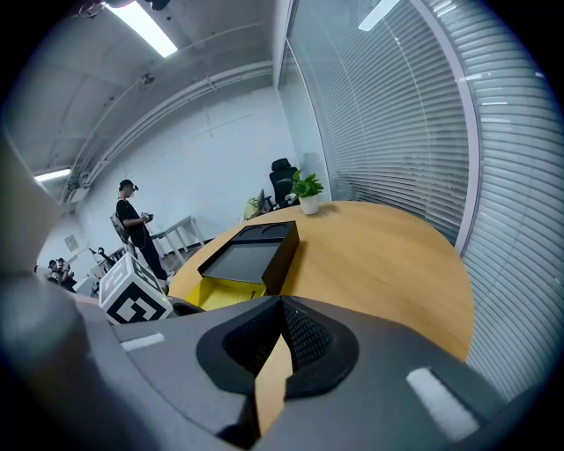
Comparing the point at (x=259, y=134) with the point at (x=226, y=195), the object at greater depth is the point at (x=226, y=195).
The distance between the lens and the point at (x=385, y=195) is 0.58 m.
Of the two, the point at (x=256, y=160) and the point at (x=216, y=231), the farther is the point at (x=216, y=231).
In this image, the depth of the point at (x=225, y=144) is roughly 2.08 m.
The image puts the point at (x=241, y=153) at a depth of 2.17 m.
